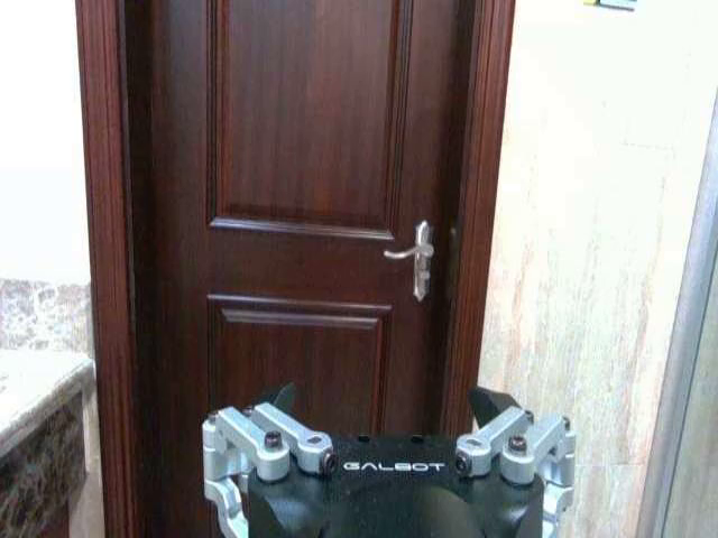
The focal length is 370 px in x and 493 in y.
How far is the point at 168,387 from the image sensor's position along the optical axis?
0.86 m

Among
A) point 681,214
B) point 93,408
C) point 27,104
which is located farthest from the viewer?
point 681,214

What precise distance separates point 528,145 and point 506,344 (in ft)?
1.09

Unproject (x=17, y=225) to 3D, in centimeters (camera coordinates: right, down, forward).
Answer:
(-67.3, -6.8, 70.6)

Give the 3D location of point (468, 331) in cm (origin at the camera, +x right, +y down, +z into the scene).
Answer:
(22.9, 9.6, 78.8)

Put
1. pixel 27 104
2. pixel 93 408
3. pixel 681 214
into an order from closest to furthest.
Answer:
1. pixel 27 104
2. pixel 93 408
3. pixel 681 214

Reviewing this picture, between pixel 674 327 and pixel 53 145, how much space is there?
1379mm

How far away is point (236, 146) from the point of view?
81.1 centimetres

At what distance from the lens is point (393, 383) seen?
2.994 feet

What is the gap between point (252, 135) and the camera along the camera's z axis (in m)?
0.81

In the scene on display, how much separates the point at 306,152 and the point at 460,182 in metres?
0.34

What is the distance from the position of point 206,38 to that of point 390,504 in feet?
2.83

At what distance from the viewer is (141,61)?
732 millimetres

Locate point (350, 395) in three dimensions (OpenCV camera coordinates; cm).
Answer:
(-3.0, 23.0, 90.8)

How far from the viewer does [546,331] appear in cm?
83.1

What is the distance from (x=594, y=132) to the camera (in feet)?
2.56

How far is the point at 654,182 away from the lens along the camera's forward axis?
80.8cm

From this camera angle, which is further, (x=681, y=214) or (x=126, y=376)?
(x=681, y=214)

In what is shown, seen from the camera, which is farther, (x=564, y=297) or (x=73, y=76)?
(x=564, y=297)

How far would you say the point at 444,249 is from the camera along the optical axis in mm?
847

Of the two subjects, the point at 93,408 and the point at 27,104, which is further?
the point at 93,408

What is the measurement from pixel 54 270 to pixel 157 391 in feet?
0.93

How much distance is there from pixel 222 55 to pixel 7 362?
61.6 centimetres
